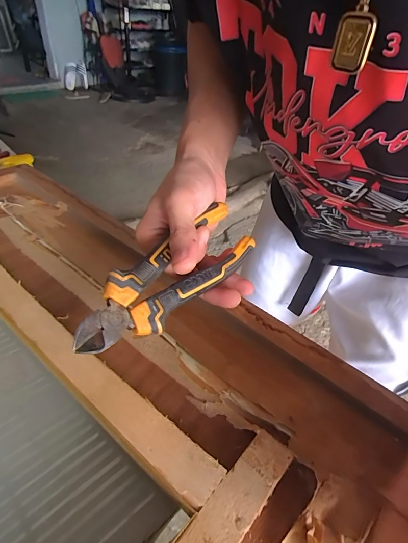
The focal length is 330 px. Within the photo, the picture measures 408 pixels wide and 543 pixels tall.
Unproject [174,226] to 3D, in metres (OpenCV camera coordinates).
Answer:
(-0.020, -0.029, 0.219)

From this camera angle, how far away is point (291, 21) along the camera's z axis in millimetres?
173

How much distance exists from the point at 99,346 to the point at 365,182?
0.647 feet

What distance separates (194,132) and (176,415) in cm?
22.1

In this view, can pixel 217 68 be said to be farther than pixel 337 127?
Yes

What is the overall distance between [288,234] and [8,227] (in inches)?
13.66

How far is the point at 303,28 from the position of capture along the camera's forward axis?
0.170 meters

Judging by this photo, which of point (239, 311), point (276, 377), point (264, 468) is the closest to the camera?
point (264, 468)

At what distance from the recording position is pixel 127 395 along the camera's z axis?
19.3 centimetres

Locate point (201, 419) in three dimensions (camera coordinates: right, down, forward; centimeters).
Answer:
(-0.2, 8.9, 19.3)

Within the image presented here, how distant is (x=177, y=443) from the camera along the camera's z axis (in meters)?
0.174

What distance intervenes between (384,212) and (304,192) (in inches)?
2.45

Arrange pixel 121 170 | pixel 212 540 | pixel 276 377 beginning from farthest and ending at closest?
pixel 121 170 > pixel 276 377 > pixel 212 540

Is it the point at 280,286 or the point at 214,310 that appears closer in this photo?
the point at 214,310

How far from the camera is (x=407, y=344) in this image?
397 millimetres

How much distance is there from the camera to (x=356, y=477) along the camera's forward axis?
6.77 inches

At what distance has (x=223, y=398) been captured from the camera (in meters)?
0.204

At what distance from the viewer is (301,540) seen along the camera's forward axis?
0.150 metres

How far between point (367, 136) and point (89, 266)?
0.237 m

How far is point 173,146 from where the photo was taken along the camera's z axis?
8.481ft

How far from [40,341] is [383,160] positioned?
0.786ft

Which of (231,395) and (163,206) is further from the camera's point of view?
(163,206)

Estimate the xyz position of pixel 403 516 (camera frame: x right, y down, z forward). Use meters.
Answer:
(0.077, 0.095, 0.122)
